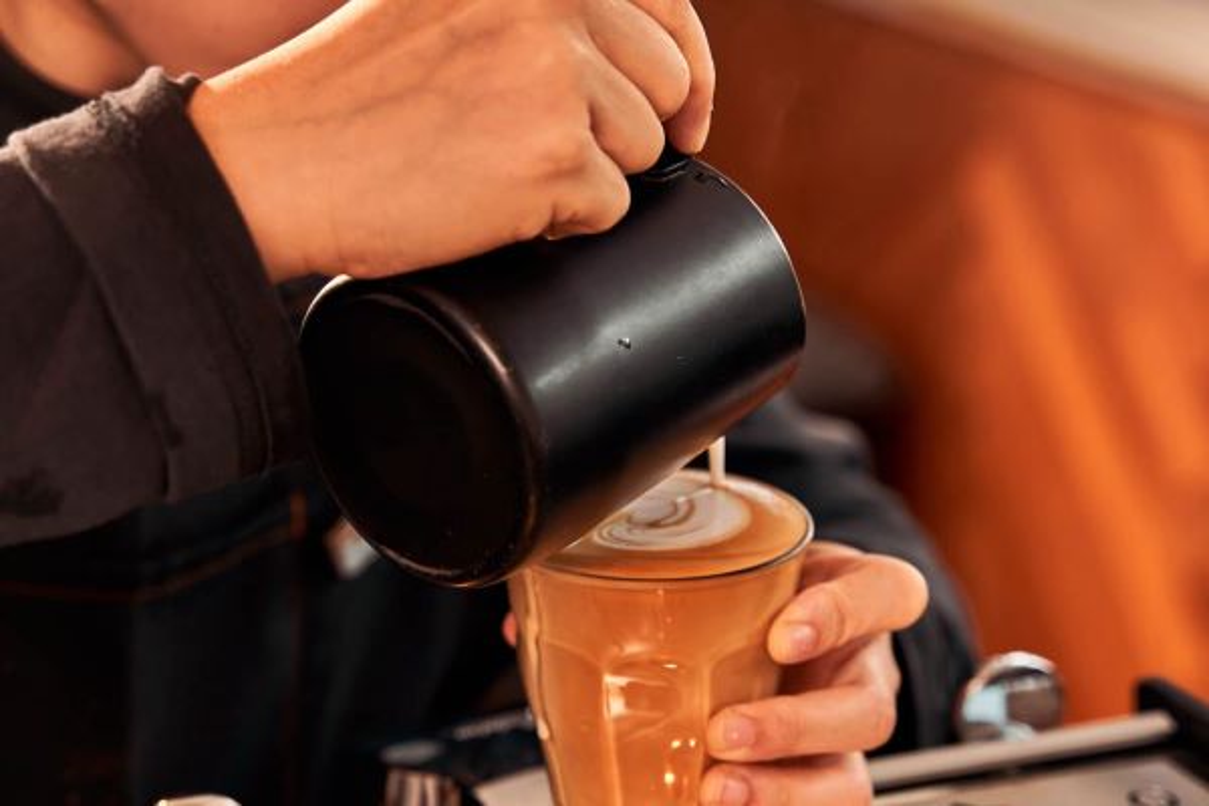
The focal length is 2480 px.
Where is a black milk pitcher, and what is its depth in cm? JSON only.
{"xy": [547, 375], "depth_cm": 61.5}
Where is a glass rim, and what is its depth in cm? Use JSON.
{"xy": [700, 577], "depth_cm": 68.8}
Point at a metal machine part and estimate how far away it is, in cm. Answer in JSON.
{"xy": [1010, 700], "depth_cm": 83.8}
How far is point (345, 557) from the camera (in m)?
0.966
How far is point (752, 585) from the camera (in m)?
0.701
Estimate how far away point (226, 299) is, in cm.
62.5
